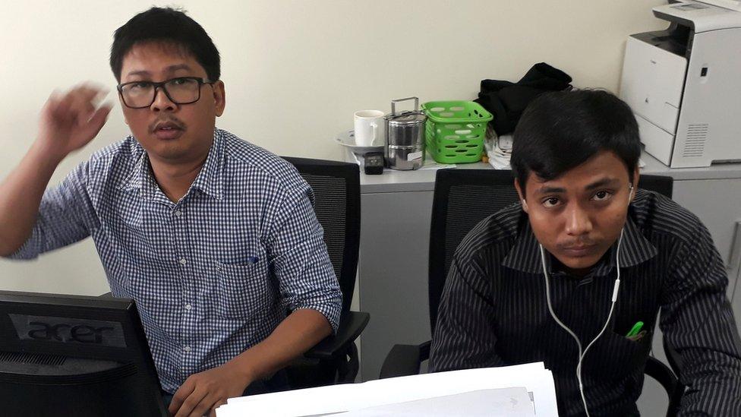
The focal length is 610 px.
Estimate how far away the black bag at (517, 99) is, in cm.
215.2
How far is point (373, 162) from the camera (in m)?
2.02
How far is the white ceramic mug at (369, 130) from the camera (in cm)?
211.3
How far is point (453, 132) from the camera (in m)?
2.08
